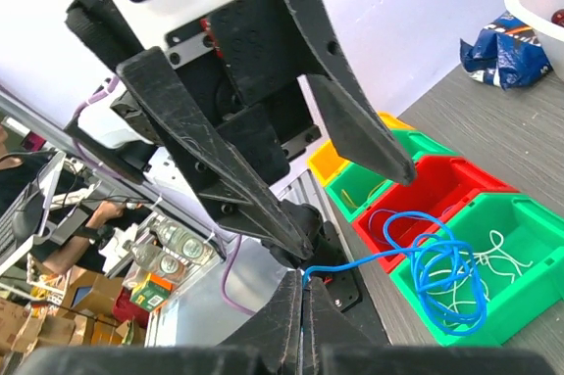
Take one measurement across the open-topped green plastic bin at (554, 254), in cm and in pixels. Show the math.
Actual size ≈ 13.1 cm
Opposite edges: (455, 215), (541, 313)
Size in pixels = sqrt((541 - 455)^2 + (313 - 215)^2) = 130 px
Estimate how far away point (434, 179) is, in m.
0.54
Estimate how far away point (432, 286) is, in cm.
43.2
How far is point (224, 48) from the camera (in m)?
0.20
